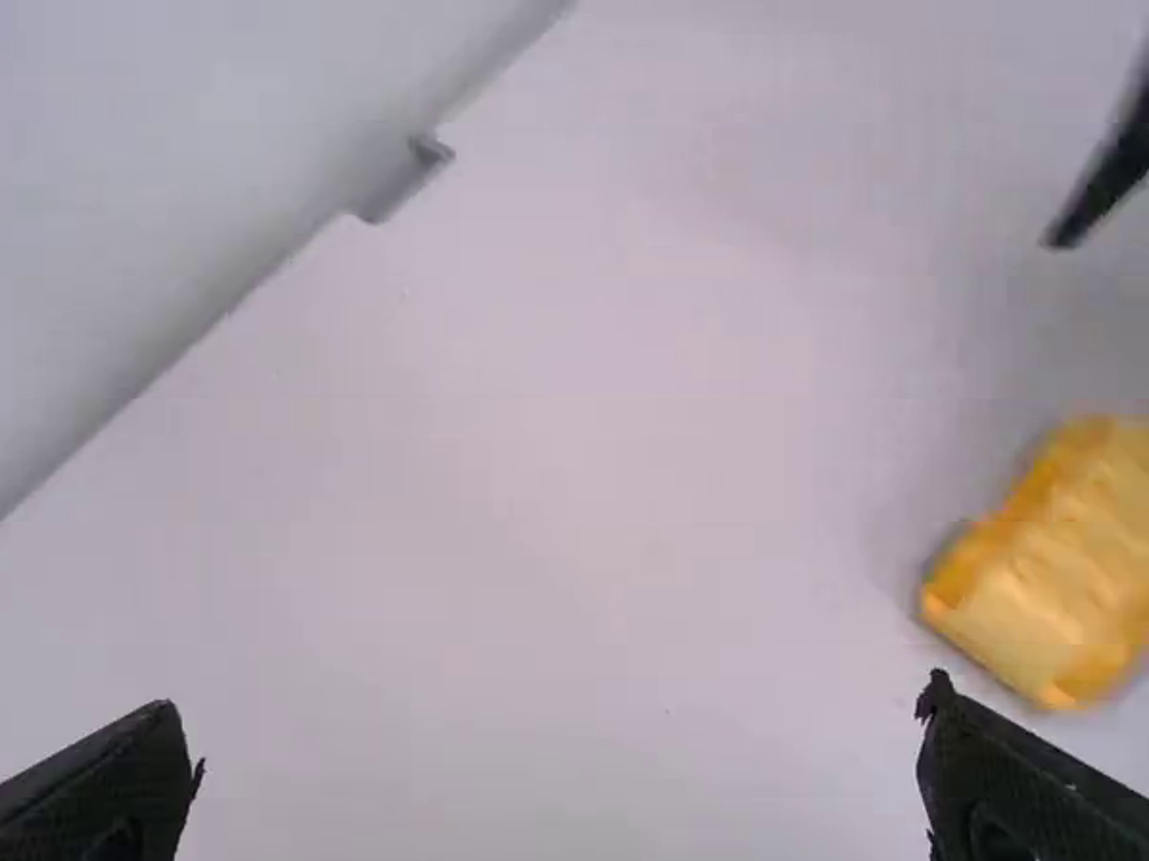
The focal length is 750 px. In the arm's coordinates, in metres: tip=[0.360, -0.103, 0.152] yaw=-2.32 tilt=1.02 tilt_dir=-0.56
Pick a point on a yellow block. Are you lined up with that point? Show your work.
Yellow block: pixel (1040, 589)
Where the gripper would land, going straight down: (722, 842)
Offset right in the picture ≈ 0.106 m
Offset up in the picture ≈ 0.061 m
Picture right, in the arm's axes = (cos(yaw), sin(yaw)) = (cos(-2.32), sin(-2.32)) = (-0.681, -0.732)
Picture up, in the arm's axes = (-sin(yaw), cos(yaw)) = (0.732, -0.681)
Move = offset right × picture right + offset up × picture up = 0.106 × (-0.681, -0.732) + 0.061 × (0.732, -0.681) = (-0.028, -0.119) m
Goal = tip + move = (0.360, -0.103) + (-0.028, -0.119) = (0.332, -0.222) m
Length of the move = √((-0.028)² + (-0.119)²) = 0.122 m
Lined up (within 0.02 m)? 0.122 ≥ 0.02, so no
